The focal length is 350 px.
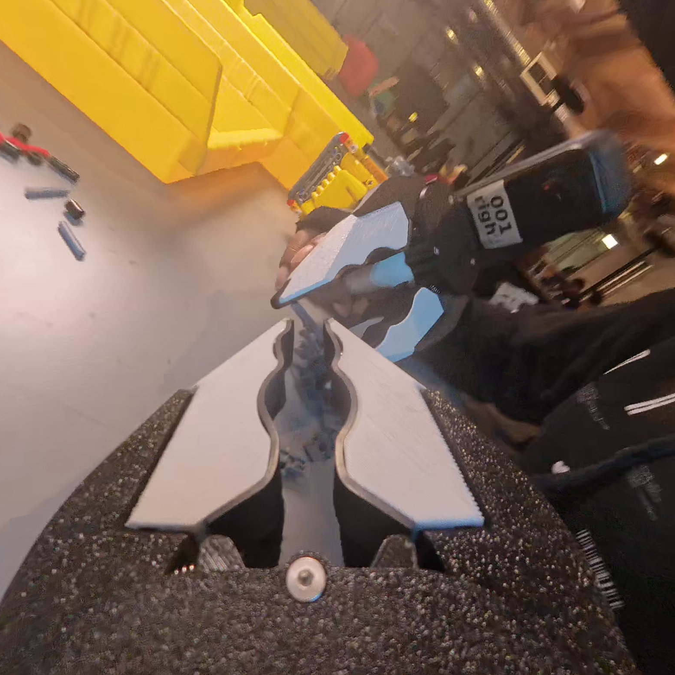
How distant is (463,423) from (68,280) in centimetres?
19.8

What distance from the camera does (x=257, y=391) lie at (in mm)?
93

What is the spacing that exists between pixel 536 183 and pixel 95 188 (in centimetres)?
27.1

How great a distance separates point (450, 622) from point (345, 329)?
0.09 m

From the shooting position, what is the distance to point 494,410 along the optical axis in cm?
46.1

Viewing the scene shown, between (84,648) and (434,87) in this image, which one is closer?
(84,648)

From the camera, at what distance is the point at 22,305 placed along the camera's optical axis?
0.492 feet

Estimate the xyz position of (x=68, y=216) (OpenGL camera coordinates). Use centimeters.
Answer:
(-15.9, 7.0, -19.9)

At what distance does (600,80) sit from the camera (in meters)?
4.83

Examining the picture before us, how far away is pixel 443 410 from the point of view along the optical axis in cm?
9.1

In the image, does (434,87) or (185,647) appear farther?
(434,87)

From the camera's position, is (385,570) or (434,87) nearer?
(385,570)

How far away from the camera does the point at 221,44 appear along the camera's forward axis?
1.283 ft

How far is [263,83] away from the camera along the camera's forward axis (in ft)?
1.33

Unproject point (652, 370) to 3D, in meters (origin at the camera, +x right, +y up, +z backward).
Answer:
(0.265, -0.031, -0.314)

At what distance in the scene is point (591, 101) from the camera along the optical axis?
5162 mm

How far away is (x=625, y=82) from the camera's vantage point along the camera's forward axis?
4480 millimetres

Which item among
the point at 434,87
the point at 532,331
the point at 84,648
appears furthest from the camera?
the point at 434,87

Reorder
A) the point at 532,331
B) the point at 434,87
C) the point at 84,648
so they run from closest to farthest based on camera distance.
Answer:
the point at 84,648 → the point at 532,331 → the point at 434,87

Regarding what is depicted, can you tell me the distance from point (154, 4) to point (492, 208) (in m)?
0.24

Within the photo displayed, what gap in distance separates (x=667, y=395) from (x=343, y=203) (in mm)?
316

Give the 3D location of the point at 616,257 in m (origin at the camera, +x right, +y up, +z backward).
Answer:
(3.726, 1.035, -5.050)

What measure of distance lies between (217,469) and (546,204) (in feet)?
0.70
